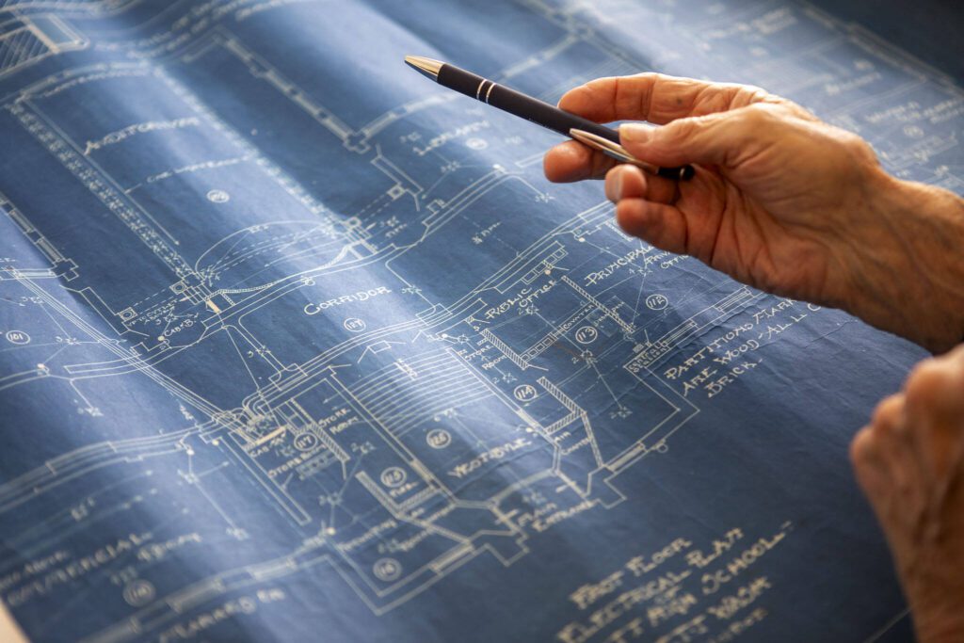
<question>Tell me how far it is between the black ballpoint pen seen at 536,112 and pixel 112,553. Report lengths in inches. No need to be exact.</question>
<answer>Looks like 10 inches.</answer>
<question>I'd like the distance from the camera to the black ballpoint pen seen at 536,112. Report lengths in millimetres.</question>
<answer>It's 561 millimetres away.</answer>
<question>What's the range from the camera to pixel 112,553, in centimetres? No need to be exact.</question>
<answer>It's 47 centimetres away.</answer>
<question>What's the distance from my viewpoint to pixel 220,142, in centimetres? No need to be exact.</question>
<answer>Depth: 62 centimetres.</answer>
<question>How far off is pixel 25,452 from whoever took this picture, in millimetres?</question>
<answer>That's 490 millimetres.</answer>
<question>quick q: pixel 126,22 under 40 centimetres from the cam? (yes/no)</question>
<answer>No.</answer>
